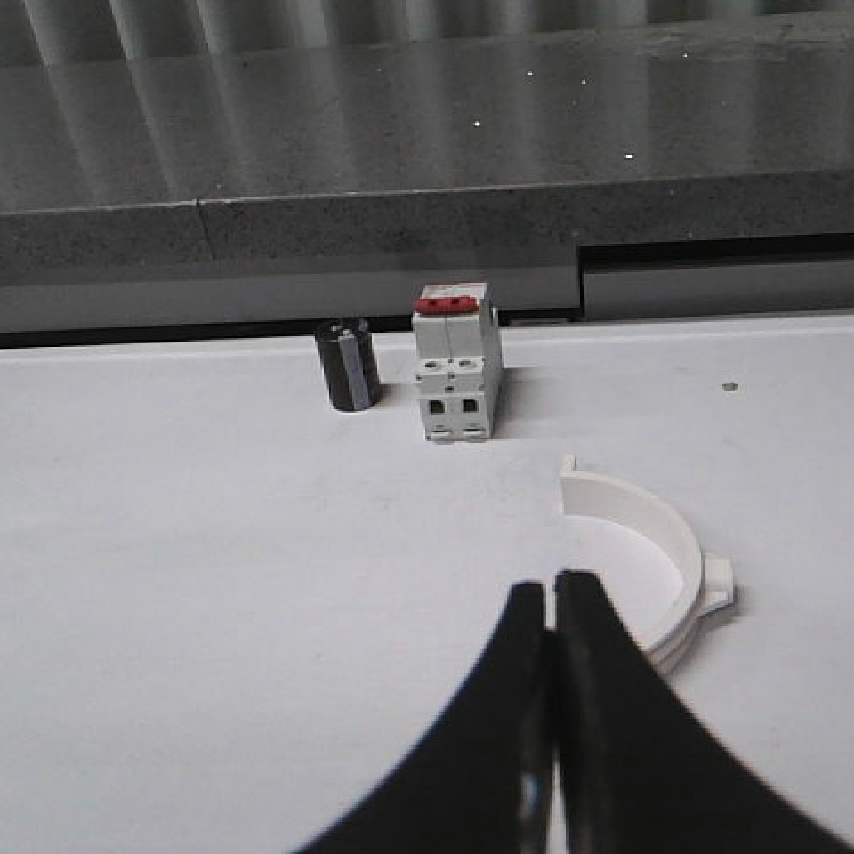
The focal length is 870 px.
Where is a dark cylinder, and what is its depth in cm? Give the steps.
Position in the image: (344, 338)
Edge pixels: (339, 319), (359, 409)
Span in the image = sqrt((359 - 339)^2 + (409 - 319)^2) = 92 px
Actual span ≈ 5.2 cm
Distance from the camera = focal length * actual span / span in the image = 870 * 5.2 / 92 = 49.2 cm
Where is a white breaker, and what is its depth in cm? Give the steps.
Position in the image: (458, 374)
Edge pixels: (455, 285), (461, 440)
Span in the image = sqrt((461 - 455)^2 + (440 - 285)^2) = 155 px
Actual span ≈ 8.3 cm
Distance from the camera = focal length * actual span / span in the image = 870 * 8.3 / 155 = 46.6 cm
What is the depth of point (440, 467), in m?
0.449
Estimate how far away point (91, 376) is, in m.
0.565
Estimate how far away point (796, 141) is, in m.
0.560
